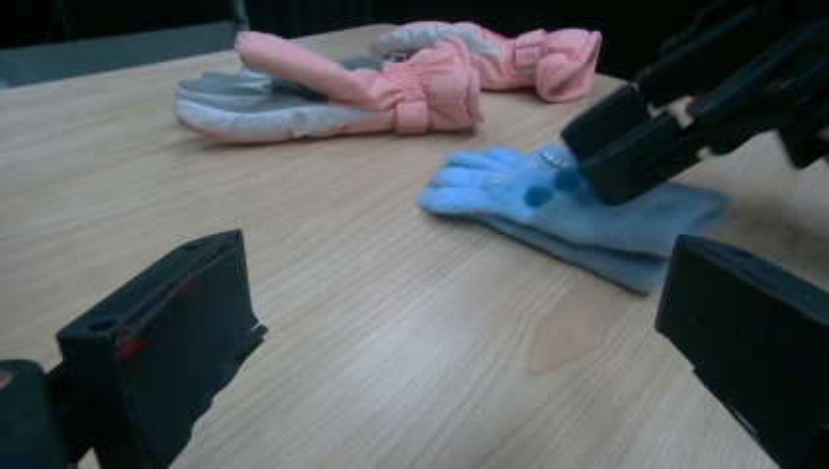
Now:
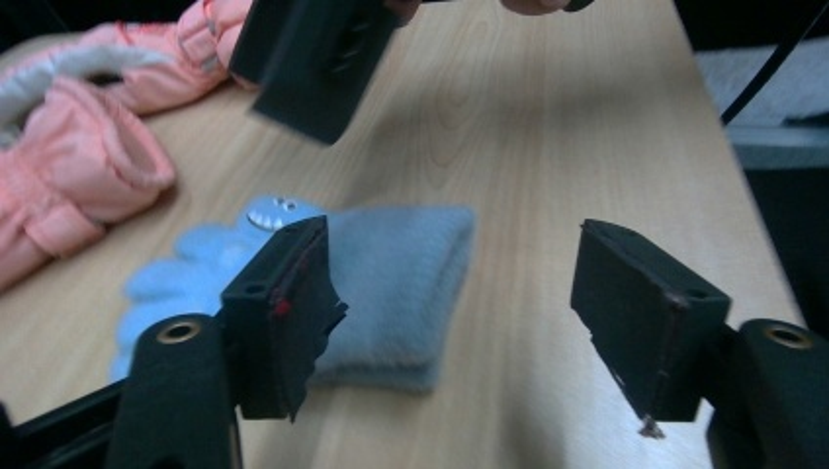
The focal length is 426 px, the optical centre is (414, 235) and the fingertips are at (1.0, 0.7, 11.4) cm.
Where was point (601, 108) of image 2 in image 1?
out of view
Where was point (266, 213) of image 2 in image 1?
[558, 157]
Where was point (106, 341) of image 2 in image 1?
[414, 183]
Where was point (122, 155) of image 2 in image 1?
[476, 87]
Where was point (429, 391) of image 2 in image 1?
[647, 294]
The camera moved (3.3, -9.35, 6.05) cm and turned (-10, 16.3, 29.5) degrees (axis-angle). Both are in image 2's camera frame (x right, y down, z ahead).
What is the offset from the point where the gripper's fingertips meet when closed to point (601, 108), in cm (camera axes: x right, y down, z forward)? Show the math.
Same point in image 1: out of view, so can't triangulate
Depth ≈ 21.7 cm
Right of the camera = (x - centre x) * depth / focal length = (601 - 414) * 21.7 / 426 = 9.5 cm
Down from the camera = (y - centre y) * depth / focal length = (108 - 235) * 21.7 / 426 = -6.5 cm
From the fingertips = (right, down, depth) - fingertips = (9.5, -6.5, 21.7) - (1.0, 0.7, 11.4) = (8.5, -7.2, 10.3) cm
Between the fingers? no
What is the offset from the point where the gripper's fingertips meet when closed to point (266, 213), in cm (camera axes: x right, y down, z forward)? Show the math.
Same point in image 1: (558, 157)
Lens distortion: small
Corrected for the turn = (558, 157) rotated by (10, -16.3, -29.5) degrees = (365, 52)
Disparity in y = 52 - 213 = -161 px
Pixels from centre = 52 - 235 = -183 px
Depth = (focal length * move down - pixels from centre * move ahead) / disparity = (426 * (-9.35) - (-183) * 6.05) / (-161) = (-3983.1 - (-1107.15)) / (-161) = -2875.95 / (-161) = 17.9 cm
Right of the camera = (x - centre x) * depth / focal length = (266 - 414) * 17.9 / 426 = -6.2 cm
Down from the camera = (y - centre y) * depth / focal length = (213 - 235) * 17.9 / 426 = -0.9 cm
From the fingertips = (right, down, depth) - fingertips = (-6.2, -0.9, 17.9) - (1.0, 0.7, 11.4) = (-7.2, -1.6, 6.5) cm
Between the fingers? no
